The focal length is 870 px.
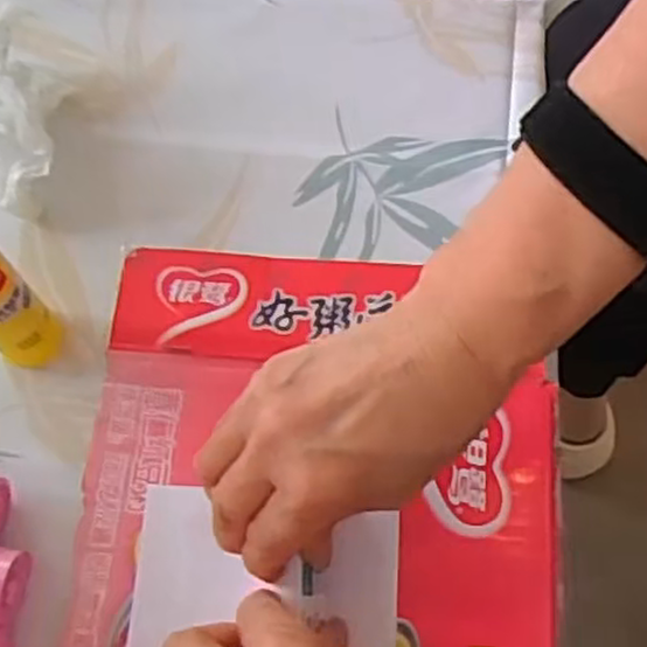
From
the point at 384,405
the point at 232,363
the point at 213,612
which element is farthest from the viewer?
the point at 232,363

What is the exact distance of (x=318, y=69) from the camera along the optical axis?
0.45m

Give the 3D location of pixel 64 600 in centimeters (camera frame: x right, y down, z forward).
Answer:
(-10.6, 11.4, 35.9)

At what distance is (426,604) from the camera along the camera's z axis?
1.156ft

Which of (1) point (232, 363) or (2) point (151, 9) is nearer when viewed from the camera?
(1) point (232, 363)

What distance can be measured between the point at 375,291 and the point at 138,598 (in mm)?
169

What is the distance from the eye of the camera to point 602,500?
809 millimetres

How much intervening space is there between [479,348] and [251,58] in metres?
0.24

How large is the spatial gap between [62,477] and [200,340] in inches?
3.30

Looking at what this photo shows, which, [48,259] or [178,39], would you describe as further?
[178,39]

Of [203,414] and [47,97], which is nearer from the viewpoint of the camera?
[203,414]

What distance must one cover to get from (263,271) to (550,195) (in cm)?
17.6

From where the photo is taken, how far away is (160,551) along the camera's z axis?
367 millimetres

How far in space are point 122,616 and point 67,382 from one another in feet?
0.35

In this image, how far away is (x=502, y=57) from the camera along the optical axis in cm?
45.0

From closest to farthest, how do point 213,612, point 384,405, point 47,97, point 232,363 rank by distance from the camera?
point 384,405, point 213,612, point 232,363, point 47,97

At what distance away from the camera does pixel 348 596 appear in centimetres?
37.8

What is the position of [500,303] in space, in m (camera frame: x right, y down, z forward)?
(0.056, -0.006, 0.274)

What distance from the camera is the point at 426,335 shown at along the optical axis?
0.29 meters

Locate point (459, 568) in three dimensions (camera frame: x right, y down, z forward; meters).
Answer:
(0.057, 0.102, 0.356)

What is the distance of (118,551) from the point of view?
0.36 m

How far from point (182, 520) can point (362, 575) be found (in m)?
0.08

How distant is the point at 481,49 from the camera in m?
0.45
